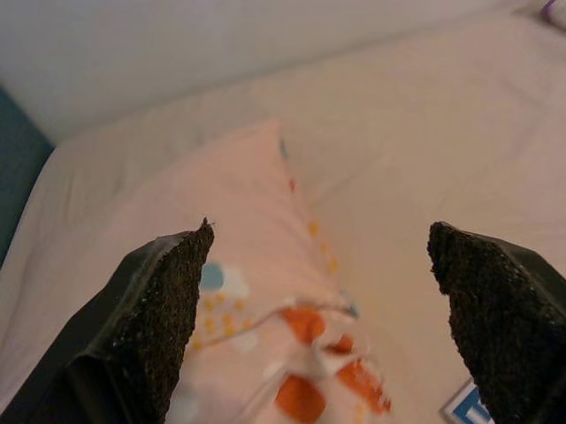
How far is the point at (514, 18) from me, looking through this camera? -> Approximately 79.4 centimetres
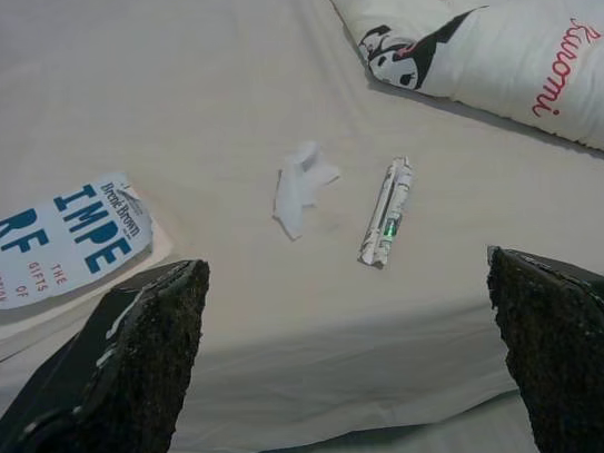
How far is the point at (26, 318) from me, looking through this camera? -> Approximately 39.9 centimetres
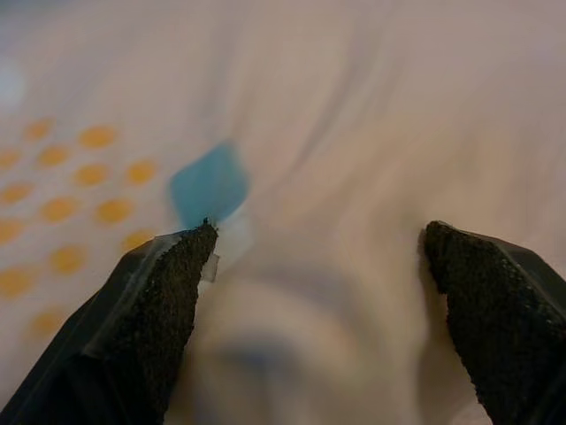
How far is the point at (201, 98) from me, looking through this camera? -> Approximately 13.9 centimetres
